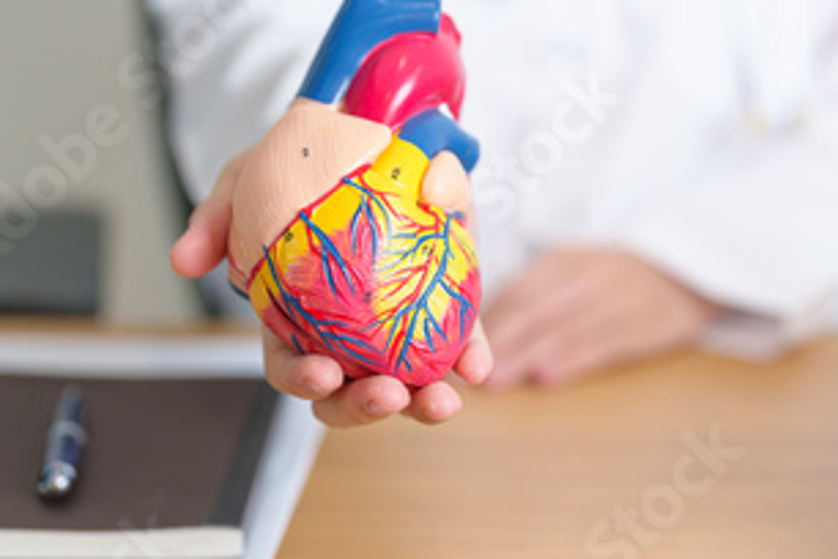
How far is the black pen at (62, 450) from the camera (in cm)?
66.1
